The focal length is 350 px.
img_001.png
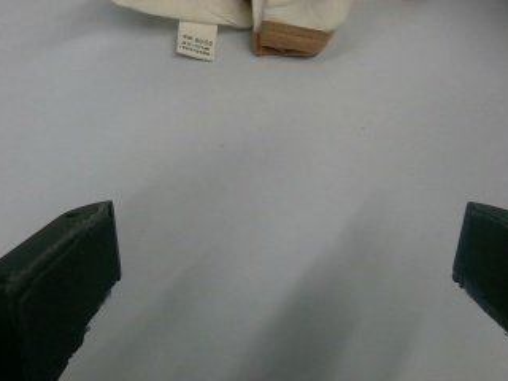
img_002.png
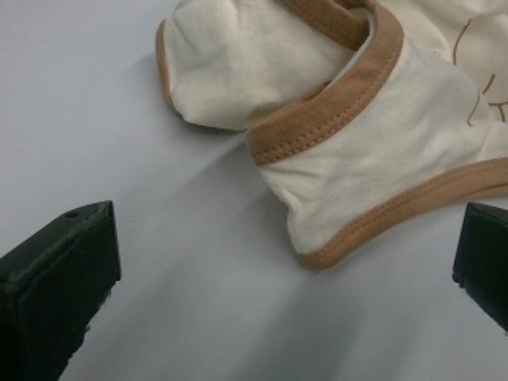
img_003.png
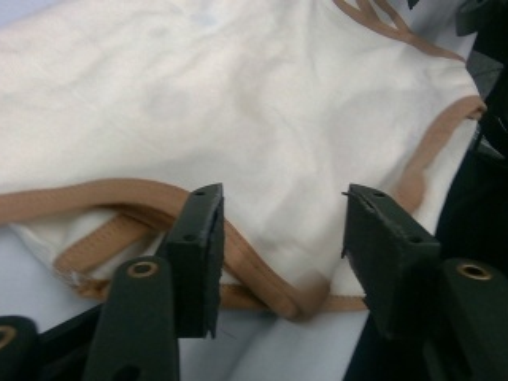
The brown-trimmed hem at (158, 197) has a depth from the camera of 11.1 centimetres.
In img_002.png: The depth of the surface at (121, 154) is 13.9 centimetres.
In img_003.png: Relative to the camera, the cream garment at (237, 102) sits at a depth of 18.6 centimetres.
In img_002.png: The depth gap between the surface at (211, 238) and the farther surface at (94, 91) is 2.4 centimetres.
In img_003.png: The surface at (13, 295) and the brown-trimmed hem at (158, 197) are 6.6 centimetres apart.
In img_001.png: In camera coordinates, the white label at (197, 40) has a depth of 18.1 centimetres.
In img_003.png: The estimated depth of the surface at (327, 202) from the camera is 16.6 centimetres.
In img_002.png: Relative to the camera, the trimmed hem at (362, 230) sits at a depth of 12.5 centimetres.
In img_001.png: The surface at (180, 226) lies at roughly 13.4 centimetres from the camera.
